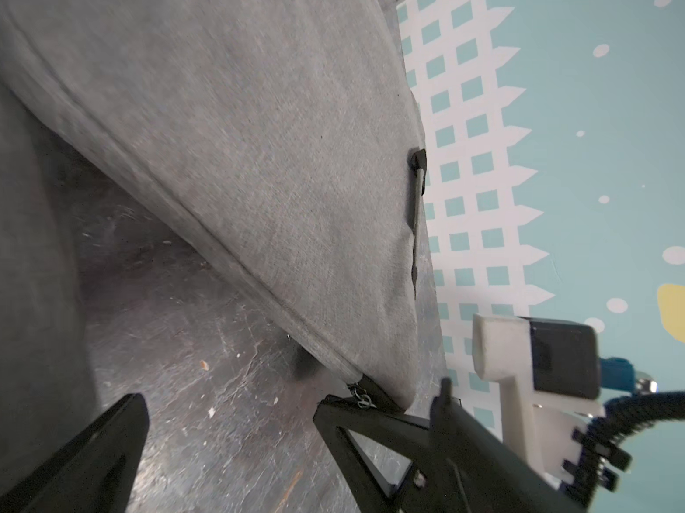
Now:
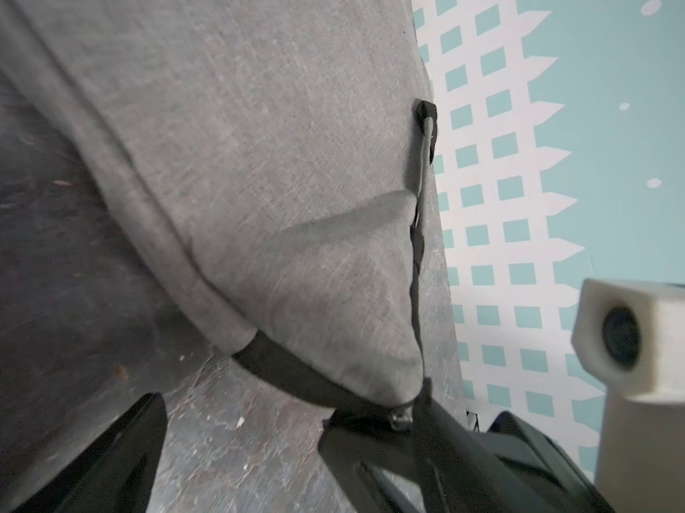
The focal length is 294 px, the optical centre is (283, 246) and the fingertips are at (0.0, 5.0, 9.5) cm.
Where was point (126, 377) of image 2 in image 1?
[207, 369]
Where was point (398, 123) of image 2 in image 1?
[398, 177]
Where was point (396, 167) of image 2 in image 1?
[398, 213]
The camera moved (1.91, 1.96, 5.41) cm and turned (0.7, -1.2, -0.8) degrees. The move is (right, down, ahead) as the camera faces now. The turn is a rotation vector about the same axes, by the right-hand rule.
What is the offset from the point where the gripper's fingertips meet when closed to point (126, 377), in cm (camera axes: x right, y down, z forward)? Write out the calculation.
Match in image 1: (207, 369)
Lens distortion: small
Without the rotation = (207, 369) rotated by (-0.7, 1.2, 0.8) degrees = (211, 372)
Shift in x = 211 − 126 = 85 px
Pixels from centre = 211 − 283 = -72 px
Depth = (focal length × move right − pixels from centre × move ahead) ÷ shift = (294 × 1.91 − (-72) × 5.41) ÷ 85 = (561.54 − (-389.52)) ÷ 85 = 951.06 ÷ 85 = 11.2 cm
Right of the camera ≈ -6.0 cm
Down from the camera ≈ 4.7 cm
From the fingertips = (right, down, depth) − fingertips = (-6.0, 4.7, 11.2) − (0.0, 5.0, 9.5) = (-6.0, -0.3, 1.7) cm
Is that point where the fingertips would close? no
